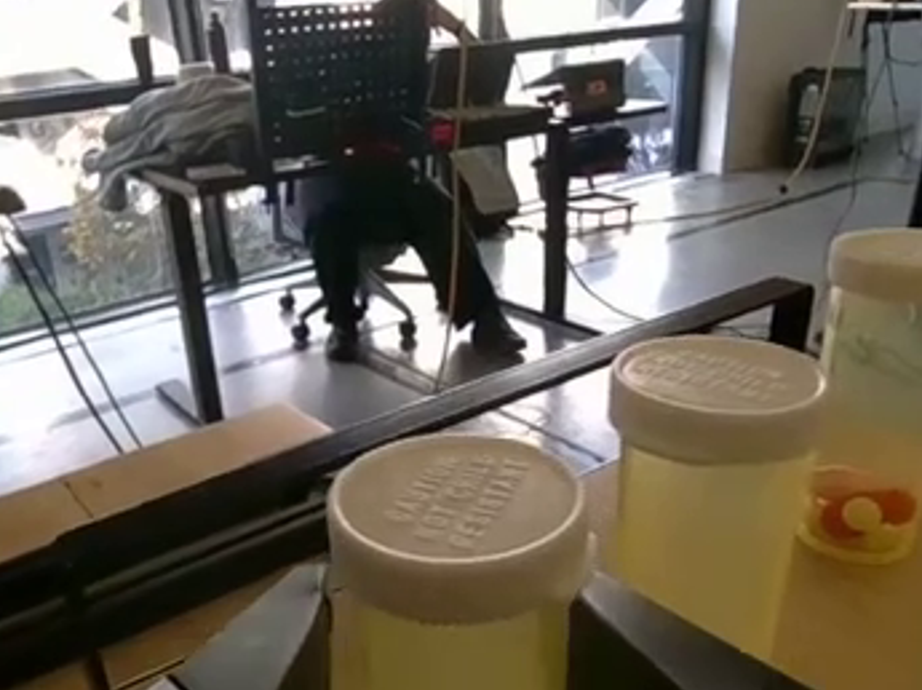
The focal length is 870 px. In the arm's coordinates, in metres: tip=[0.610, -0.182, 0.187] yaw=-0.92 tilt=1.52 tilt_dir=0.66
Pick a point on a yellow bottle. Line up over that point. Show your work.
Yellow bottle: at (455, 677)
Going straight down, the gripper lands at: (457, 596)
Error right in the image ≈ -0.001 m
Error up in the image ≈ -0.019 m
Image right, in the arm's axes = (cos(yaw), sin(yaw)) = (cos(-0.92), sin(-0.92)) = (0.606, -0.796)
Image up, in the arm's axes = (-sin(yaw), cos(yaw)) = (0.796, 0.606)
Move = error right × image right + error up × image up = -0.001 × (0.606, -0.796) + (-0.019) × (0.796, 0.606) = (-0.016, -0.011) m
New position = tip + move = (0.610, -0.182) + (-0.016, -0.011) = (0.594, -0.193) m
Distance to move = √((-0.016)² + (-0.011)²) = 0.019 m
Already lined up (within 0.02 m)? 0.019 < 0.02, so yes
